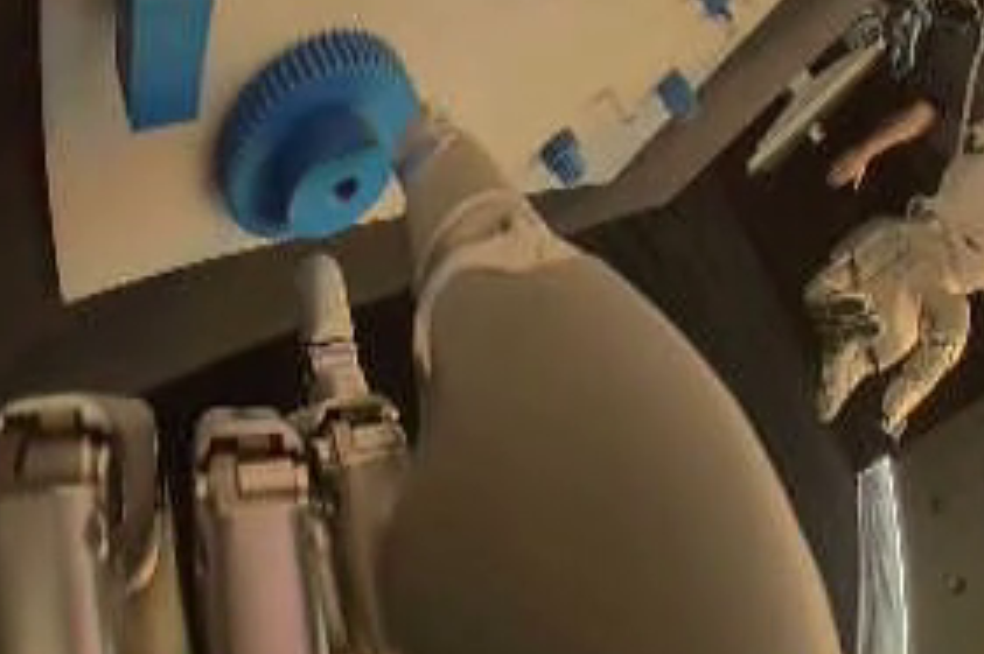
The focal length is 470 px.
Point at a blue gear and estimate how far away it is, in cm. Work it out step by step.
Location: (306, 145)
Edge pixels: (263, 235), (365, 32)
Apparent size = sqrt((365 - 263)^2 + (235 - 32)^2) = 227 px
Actual size ≈ 5.6 cm
Depth = focal length * actual size / apparent size = 470 * 5.6 / 227 = 11.6 cm
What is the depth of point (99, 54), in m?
0.072
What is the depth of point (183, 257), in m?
0.141
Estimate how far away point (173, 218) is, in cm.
12.5
